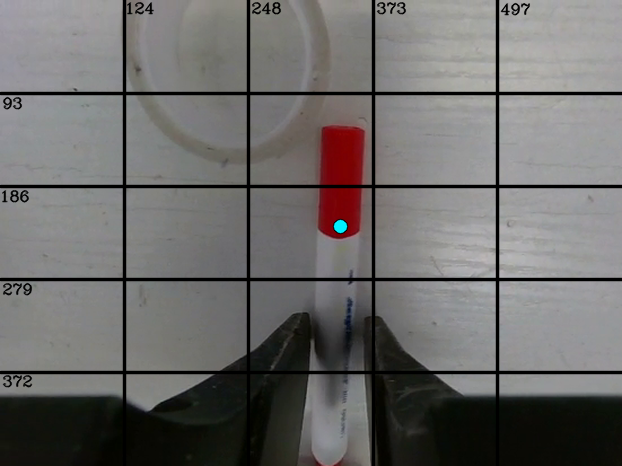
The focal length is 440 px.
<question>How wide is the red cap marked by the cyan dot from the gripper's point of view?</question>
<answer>12 mm</answer>
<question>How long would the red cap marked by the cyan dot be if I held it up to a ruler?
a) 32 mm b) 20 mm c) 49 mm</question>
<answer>a</answer>
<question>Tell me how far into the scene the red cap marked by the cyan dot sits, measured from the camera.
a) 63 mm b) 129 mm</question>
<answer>b</answer>
